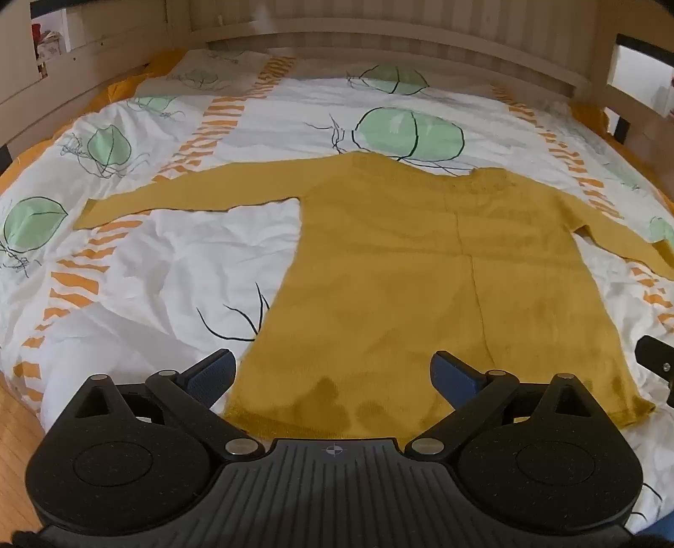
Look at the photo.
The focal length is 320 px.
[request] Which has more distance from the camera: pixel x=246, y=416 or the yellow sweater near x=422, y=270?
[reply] the yellow sweater near x=422, y=270
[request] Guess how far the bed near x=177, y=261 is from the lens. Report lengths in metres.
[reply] approximately 0.324 m
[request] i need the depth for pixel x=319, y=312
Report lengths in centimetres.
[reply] approximately 27.5 cm
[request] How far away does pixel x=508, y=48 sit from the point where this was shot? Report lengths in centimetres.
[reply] approximately 89.8 cm
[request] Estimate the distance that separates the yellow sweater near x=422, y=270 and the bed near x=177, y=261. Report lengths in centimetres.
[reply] approximately 26.9 cm
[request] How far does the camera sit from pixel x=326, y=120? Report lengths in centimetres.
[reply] approximately 62.7 cm
